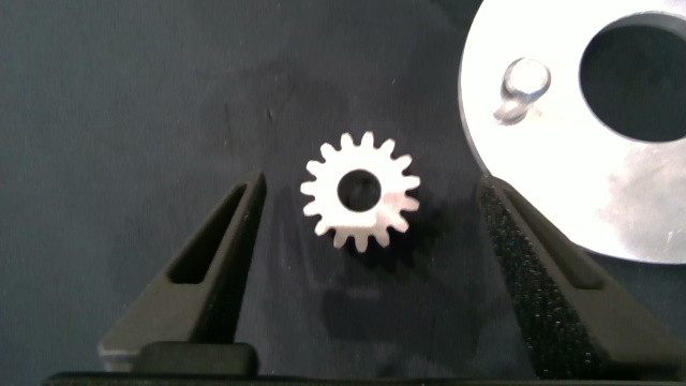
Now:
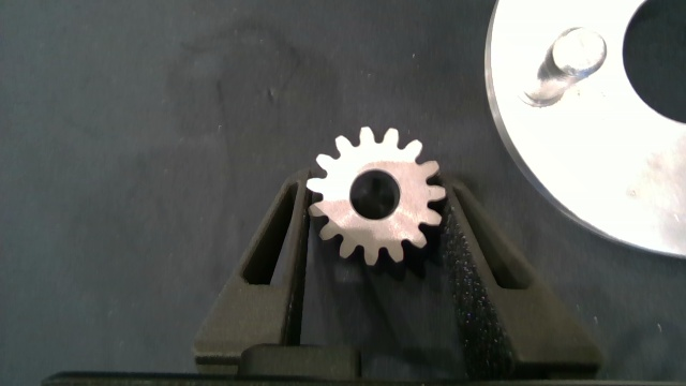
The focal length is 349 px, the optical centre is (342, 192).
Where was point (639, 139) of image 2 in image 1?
[596, 155]
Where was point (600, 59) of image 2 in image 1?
[545, 84]
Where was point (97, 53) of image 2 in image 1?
[124, 79]
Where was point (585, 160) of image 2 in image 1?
[547, 173]
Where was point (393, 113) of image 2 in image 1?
[376, 130]
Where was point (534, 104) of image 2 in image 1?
[501, 123]
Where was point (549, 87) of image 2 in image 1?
[508, 108]
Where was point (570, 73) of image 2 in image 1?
[519, 96]
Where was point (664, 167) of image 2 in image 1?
[618, 181]
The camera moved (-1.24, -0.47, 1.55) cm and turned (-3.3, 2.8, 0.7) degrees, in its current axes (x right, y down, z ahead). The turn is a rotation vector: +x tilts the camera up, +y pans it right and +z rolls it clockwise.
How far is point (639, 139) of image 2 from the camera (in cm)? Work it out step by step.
Match in image 1: (596, 155)
Lens distortion: small
Without the rotation = (596, 155) rotated by (3.3, -2.8, -0.7) degrees = (572, 133)
Shift in x = 572 − 639 = -67 px
Pixels from centre = 572 − 342 = 230 px
Depth = (focal length × move right − pixels from centre × move ahead) / shift = (349 × (-1.24) − 230 × 1.55) / (-67) = (-432.76 − 356.5) / (-67) = -789.26 / (-67) = 11.8 cm
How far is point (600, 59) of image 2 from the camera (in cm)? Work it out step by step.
Match in image 1: (545, 84)
Lens distortion: small
Without the rotation = (545, 84) rotated by (3.3, -2.8, -0.7) degrees = (525, 62)
Shift in x = 525 − 600 = -75 px
Pixels from centre = 525 − 342 = 183 px
Depth = (focal length × move right − pixels from centre × move ahead) / shift = (349 × (-1.24) − 183 × 1.55) / (-75) = (-432.76 − 283.65) / (-75) = -716.41 / (-75) = 9.6 cm
